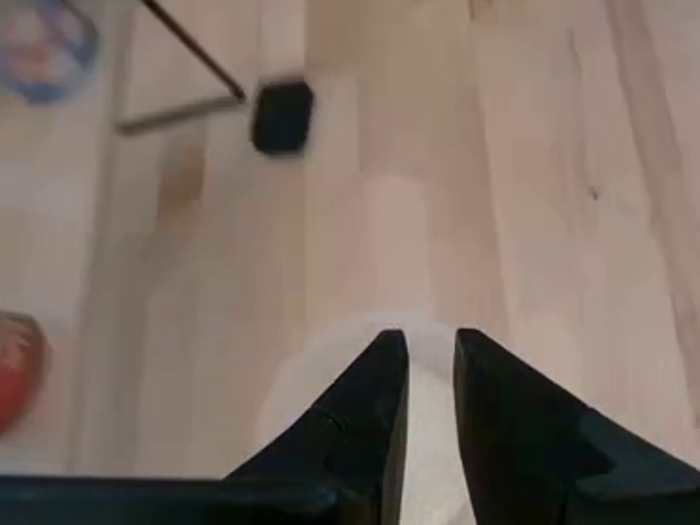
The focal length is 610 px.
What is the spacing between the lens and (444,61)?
1.508 feet

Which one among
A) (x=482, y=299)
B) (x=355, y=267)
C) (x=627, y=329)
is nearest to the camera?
(x=627, y=329)

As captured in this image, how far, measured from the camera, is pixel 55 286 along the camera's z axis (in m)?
0.336

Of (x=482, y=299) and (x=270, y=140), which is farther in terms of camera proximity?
(x=270, y=140)

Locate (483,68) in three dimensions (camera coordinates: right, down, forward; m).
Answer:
(0.099, -0.143, 0.445)

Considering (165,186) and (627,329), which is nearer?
(627,329)

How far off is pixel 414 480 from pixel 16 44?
340 mm

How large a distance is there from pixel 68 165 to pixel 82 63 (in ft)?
0.219

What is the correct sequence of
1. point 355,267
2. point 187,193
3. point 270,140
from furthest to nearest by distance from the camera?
point 187,193 → point 270,140 → point 355,267

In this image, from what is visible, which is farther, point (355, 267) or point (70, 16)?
point (355, 267)

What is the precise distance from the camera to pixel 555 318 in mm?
374

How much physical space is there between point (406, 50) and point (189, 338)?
0.282 metres

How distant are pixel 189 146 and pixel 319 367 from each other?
0.258 m

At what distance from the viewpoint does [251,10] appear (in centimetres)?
55.7

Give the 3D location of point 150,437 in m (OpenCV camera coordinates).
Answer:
(-0.148, 0.129, 0.461)

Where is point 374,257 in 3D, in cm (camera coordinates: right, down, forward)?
(1.8, -0.4, 43.3)

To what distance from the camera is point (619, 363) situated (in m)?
0.353

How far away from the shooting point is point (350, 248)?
0.443 metres

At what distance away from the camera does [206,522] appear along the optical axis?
0.120ft

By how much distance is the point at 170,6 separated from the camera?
1.980 ft

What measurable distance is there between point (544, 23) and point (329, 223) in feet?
0.707

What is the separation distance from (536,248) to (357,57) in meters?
0.220

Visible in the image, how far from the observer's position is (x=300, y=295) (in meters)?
0.448
